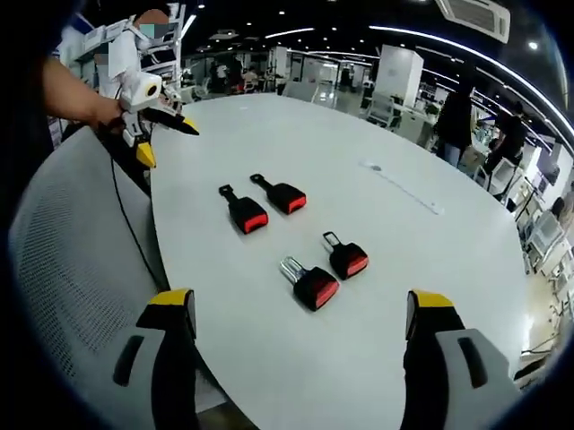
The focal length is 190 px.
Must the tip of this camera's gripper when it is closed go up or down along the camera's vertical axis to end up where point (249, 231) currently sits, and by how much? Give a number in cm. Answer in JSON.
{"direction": "up", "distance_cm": 3.2}

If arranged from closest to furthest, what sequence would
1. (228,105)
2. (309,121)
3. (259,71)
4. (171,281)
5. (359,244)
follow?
(171,281) < (359,244) < (309,121) < (228,105) < (259,71)

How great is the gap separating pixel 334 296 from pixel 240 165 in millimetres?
425

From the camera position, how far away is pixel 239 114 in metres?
0.993

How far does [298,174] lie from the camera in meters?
0.507

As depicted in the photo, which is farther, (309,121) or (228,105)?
(228,105)

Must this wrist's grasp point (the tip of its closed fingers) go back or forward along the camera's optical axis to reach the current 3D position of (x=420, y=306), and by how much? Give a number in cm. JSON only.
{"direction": "back", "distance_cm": 4.6}

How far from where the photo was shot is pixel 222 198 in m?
0.400

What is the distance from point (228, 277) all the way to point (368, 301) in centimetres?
21.7

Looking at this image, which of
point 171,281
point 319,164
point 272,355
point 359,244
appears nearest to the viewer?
point 272,355

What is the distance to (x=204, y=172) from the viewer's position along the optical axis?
1.563 feet

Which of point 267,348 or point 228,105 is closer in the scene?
point 267,348

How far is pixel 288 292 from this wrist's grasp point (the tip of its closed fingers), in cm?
14.3

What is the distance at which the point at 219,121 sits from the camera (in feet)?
2.866

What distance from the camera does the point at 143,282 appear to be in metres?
0.227

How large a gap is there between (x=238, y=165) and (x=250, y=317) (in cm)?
41.7

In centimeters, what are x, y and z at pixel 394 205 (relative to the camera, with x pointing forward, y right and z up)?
(45.3, 26.7, 2.4)

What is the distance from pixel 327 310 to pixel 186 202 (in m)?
0.359

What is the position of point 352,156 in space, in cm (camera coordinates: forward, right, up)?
(65.9, 21.9, 21.6)

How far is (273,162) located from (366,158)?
1.196 feet

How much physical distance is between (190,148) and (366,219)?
0.631 m

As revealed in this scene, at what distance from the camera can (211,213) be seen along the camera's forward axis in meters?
0.363

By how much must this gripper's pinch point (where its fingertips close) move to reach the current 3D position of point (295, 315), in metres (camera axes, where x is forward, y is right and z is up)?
(0.108, -0.001, -0.076)

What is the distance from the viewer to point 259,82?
15.454 ft

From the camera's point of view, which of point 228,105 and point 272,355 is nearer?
point 272,355

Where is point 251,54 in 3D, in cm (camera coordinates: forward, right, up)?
(436.4, -132.6, 514.2)

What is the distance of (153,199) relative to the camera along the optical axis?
37.3cm
